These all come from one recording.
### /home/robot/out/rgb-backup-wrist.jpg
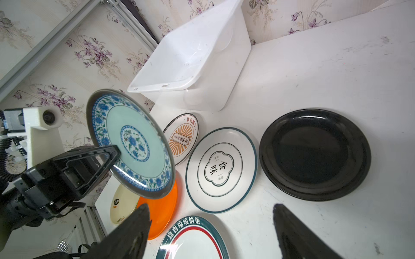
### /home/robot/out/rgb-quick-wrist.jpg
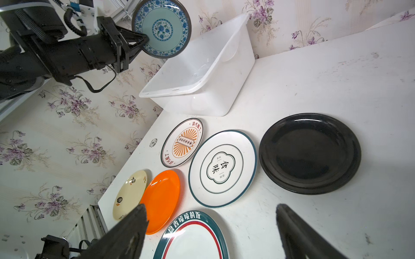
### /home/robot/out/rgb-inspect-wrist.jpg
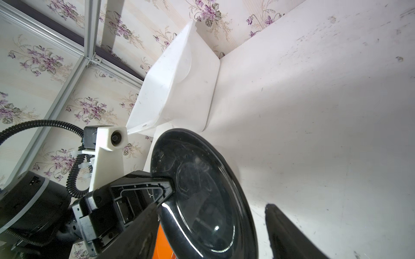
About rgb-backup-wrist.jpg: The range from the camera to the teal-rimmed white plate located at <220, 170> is 32.3cm.
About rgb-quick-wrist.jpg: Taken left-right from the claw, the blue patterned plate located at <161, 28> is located 12.4cm left.
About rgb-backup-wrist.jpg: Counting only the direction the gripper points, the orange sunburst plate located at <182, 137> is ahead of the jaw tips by 33.5cm.
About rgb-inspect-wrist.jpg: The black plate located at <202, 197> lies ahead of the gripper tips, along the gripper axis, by 4.6cm.
